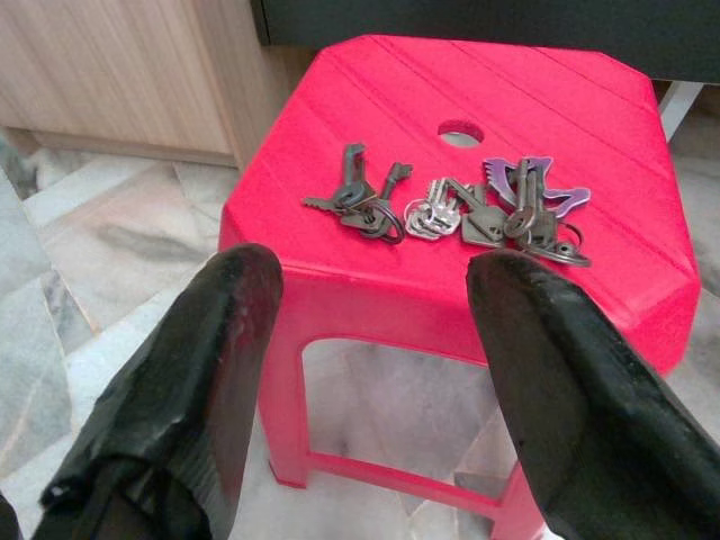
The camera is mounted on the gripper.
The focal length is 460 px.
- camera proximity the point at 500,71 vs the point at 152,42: The point at 500,71.
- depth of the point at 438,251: 24.2 centimeters.
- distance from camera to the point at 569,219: 24.8 centimeters.
